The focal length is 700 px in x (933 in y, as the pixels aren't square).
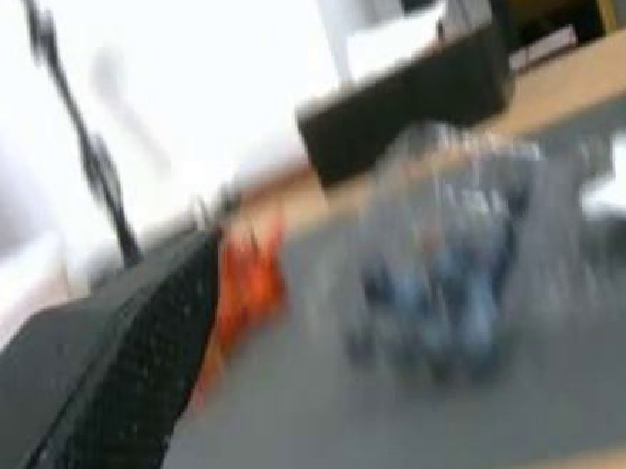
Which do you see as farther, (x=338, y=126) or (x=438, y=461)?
(x=338, y=126)

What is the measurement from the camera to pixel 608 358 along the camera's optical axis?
0.938ft

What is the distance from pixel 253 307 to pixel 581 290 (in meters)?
0.28

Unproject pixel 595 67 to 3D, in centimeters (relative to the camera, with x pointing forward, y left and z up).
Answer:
(69.2, -29.9, 13.3)

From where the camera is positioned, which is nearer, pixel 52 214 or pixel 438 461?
pixel 438 461

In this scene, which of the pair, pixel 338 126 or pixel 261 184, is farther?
pixel 261 184

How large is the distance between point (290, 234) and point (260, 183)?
0.30 m

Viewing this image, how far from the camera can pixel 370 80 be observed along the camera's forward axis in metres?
0.77

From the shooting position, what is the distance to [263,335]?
53.2 cm

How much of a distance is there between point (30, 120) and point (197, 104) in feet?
0.89

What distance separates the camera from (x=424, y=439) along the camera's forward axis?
0.32 metres

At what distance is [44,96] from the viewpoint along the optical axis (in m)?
1.11

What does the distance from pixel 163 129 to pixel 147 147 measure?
0.04 m

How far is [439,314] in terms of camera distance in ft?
1.12

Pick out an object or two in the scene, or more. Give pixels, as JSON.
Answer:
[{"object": "container", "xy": [445, 275]}]

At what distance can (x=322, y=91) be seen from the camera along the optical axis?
3.149 feet

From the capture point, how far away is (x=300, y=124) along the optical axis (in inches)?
31.63

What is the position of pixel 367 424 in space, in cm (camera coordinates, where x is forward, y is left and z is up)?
(35.5, -2.9, -7.3)
